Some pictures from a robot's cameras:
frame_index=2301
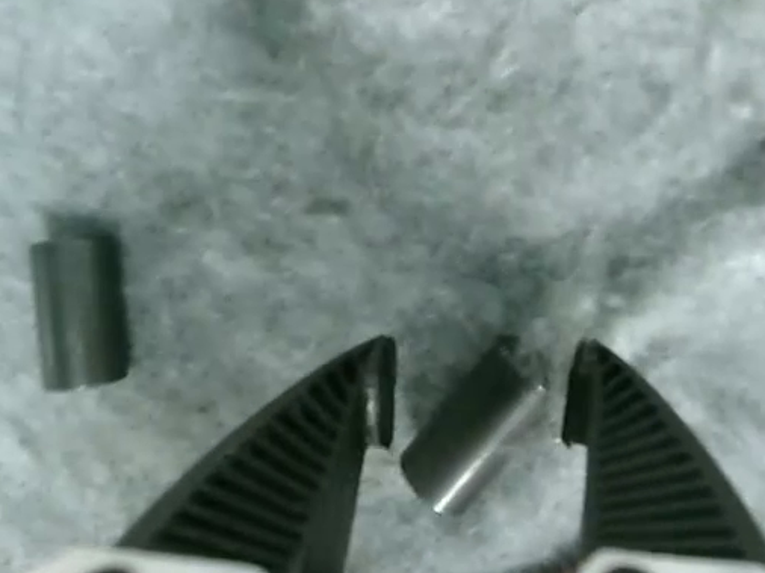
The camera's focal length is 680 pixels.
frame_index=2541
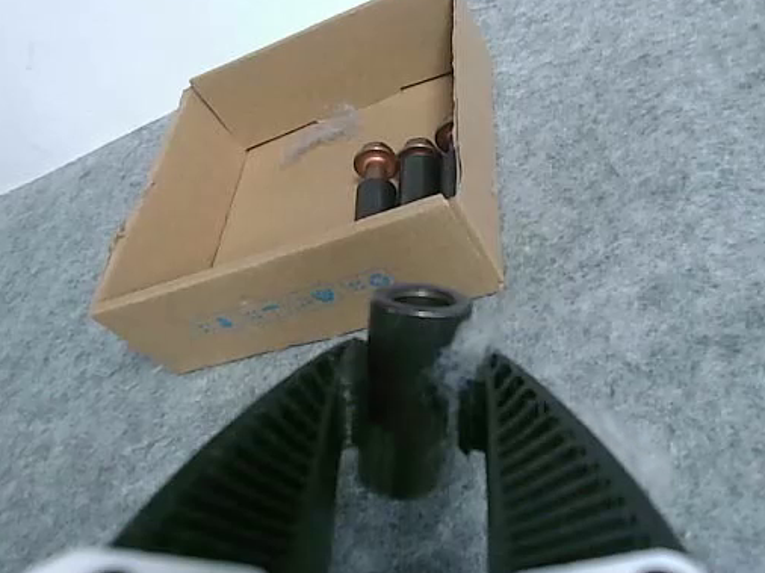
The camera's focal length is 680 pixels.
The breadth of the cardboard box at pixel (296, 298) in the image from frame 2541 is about 15.8cm.
